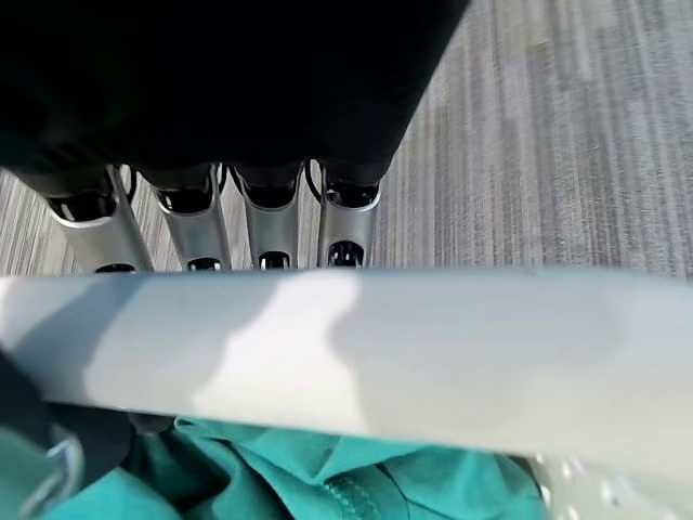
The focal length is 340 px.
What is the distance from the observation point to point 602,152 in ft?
1.79

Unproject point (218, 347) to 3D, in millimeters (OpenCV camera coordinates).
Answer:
(-25, 16, 76)

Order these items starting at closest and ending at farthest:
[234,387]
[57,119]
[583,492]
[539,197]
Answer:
[57,119] → [234,387] → [583,492] → [539,197]

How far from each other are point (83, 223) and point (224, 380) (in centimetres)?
7.9

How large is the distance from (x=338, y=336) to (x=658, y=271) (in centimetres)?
64.2

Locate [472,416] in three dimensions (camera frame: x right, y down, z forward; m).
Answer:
(0.029, 0.028, 0.070)

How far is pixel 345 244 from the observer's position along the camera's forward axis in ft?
0.46

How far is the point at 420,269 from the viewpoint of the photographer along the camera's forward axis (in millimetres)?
80

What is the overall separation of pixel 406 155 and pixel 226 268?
64.3cm

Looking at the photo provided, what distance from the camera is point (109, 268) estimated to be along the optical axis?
0.12 meters

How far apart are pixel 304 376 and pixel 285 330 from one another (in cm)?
1.1

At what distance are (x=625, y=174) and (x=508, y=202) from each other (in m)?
0.16

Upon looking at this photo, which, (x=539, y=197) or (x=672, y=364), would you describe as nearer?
(x=672, y=364)

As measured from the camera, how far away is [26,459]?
78 millimetres

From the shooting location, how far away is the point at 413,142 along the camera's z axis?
71.1cm

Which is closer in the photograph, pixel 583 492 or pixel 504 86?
pixel 583 492

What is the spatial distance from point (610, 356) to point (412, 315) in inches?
1.55

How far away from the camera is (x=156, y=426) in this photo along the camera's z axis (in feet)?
0.42

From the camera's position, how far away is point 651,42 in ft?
1.69

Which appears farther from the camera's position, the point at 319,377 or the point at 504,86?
the point at 504,86

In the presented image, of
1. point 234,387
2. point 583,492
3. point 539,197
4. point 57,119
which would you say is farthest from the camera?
point 539,197

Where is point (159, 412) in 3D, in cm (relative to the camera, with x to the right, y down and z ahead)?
(-4.3, 3.5, 8.8)

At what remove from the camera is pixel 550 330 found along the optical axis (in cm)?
6.7
